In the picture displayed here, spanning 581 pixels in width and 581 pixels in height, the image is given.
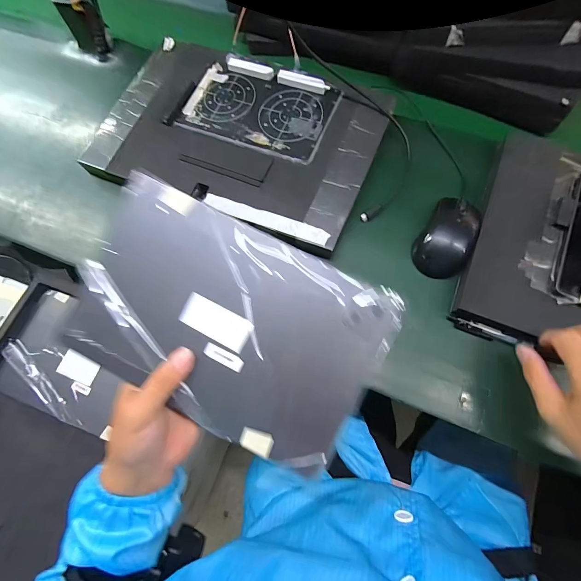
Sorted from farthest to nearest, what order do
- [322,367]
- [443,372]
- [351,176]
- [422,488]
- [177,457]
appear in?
[422,488] → [351,176] → [443,372] → [177,457] → [322,367]

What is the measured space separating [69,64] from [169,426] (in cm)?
60.2

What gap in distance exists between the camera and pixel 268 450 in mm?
258

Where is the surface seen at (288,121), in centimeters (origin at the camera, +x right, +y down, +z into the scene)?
(-0.2, -23.4, 42.8)

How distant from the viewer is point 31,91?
0.491 m

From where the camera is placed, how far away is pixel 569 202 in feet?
1.206

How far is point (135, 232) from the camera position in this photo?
0.906 ft

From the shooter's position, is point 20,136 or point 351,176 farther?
point 20,136

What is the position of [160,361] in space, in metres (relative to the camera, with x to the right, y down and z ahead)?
(-0.109, 0.059, 0.260)

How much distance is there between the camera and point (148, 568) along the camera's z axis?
0.892 ft

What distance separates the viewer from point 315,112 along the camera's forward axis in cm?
43.0

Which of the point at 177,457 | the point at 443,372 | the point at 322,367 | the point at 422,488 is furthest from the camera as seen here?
the point at 422,488

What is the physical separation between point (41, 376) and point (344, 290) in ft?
1.572

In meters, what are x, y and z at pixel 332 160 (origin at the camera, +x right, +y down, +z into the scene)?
(0.056, -0.172, 0.411)

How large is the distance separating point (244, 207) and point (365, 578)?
388mm

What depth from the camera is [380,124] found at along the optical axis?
0.420 metres

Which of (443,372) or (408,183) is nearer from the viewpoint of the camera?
(443,372)

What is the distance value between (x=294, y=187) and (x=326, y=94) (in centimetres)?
15.4

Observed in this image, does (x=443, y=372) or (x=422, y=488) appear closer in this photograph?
(x=443, y=372)

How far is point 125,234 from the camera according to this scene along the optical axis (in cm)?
27.7

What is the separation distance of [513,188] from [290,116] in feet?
0.994

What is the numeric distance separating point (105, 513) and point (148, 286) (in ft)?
0.638

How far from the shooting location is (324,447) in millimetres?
253
